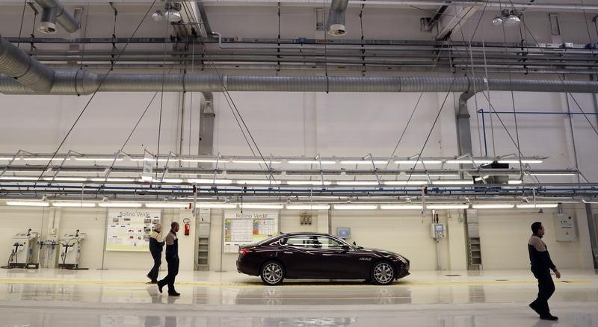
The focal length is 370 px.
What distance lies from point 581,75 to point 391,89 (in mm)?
8973

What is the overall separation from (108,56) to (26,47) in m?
3.17

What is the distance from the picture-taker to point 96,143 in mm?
13797

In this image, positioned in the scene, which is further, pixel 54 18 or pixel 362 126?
pixel 362 126

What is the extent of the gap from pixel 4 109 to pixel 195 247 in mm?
9005

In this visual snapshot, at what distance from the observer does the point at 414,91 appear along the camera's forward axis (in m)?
12.0

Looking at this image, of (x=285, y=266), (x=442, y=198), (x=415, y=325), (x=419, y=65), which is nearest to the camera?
(x=415, y=325)

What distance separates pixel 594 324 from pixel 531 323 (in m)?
0.84

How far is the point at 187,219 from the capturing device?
1269 cm

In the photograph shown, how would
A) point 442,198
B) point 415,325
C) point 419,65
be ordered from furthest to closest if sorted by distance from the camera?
point 419,65
point 442,198
point 415,325

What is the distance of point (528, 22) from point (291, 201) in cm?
1217

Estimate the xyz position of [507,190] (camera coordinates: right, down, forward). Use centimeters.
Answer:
(681, 86, 1220)

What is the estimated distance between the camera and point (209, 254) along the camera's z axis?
12.8m

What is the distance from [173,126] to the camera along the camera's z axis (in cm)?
1385

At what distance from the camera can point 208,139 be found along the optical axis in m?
13.7

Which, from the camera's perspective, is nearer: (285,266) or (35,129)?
(285,266)

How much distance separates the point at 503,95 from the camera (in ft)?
48.1

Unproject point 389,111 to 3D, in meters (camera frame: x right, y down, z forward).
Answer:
(3.46, -1.99, 14.36)

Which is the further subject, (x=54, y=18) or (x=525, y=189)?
(x=525, y=189)

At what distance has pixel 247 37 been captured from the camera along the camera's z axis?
14242 millimetres

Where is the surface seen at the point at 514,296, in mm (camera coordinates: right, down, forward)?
(4245, 2611, 7367)

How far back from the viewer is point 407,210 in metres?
13.5

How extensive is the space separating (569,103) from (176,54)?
15214 mm
